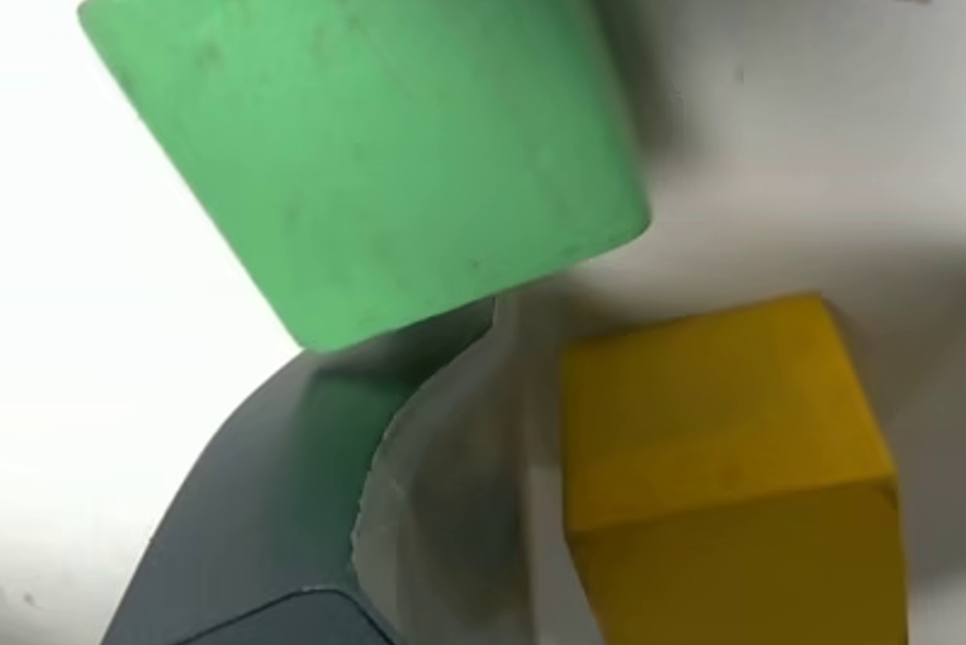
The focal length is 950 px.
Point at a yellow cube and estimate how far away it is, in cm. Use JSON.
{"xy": [735, 532], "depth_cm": 11.3}
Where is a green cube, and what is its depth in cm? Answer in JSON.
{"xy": [358, 54], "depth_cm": 8.3}
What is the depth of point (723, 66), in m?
0.121
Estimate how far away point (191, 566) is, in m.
0.080
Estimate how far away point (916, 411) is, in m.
0.153
